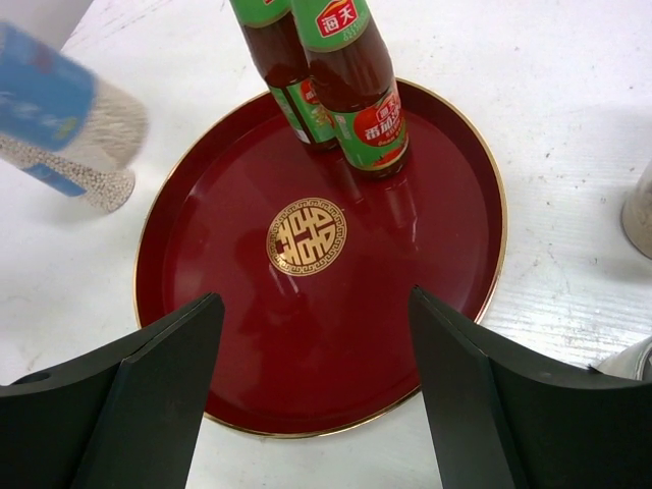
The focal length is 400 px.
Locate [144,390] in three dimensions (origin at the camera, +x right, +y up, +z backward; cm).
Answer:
(-4.0, -3.1, -8.7)

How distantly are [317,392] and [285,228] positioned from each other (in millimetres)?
135

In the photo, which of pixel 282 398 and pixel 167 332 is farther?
pixel 282 398

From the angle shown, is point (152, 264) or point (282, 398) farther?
point (152, 264)

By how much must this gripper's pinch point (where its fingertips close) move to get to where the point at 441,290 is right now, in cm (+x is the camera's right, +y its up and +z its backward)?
(8.3, -1.0, -12.7)

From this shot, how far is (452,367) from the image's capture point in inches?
3.78

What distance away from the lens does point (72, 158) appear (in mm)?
259

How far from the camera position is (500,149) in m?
0.307

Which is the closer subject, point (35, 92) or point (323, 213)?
point (35, 92)

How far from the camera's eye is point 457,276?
0.906 ft

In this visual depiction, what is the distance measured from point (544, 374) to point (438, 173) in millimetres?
259

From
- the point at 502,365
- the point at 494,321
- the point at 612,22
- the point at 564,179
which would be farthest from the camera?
the point at 612,22

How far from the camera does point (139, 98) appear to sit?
48.9 centimetres

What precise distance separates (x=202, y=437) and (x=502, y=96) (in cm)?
35.6

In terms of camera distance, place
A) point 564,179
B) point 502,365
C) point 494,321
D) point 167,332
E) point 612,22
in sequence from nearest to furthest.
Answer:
point 502,365
point 167,332
point 494,321
point 564,179
point 612,22

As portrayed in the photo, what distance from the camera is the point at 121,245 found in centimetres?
40.0

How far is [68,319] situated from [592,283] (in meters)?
0.442

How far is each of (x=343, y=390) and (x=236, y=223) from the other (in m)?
0.173

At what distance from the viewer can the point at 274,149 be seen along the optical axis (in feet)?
1.240

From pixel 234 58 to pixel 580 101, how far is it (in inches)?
13.95

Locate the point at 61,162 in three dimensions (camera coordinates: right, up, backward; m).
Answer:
(-0.240, 0.077, -0.357)

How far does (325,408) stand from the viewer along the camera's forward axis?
0.270 metres

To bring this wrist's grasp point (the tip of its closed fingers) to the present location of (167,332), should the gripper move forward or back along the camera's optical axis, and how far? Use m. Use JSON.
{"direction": "back", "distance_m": 0.047}

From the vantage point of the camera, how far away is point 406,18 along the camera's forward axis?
39.5 cm

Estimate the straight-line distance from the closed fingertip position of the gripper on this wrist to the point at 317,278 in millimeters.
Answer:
162

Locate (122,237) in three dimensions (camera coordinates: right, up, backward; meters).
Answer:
(-0.207, 0.010, -0.403)

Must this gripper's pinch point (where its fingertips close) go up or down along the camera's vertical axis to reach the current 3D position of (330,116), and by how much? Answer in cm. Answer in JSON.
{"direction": "up", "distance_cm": 10.8}
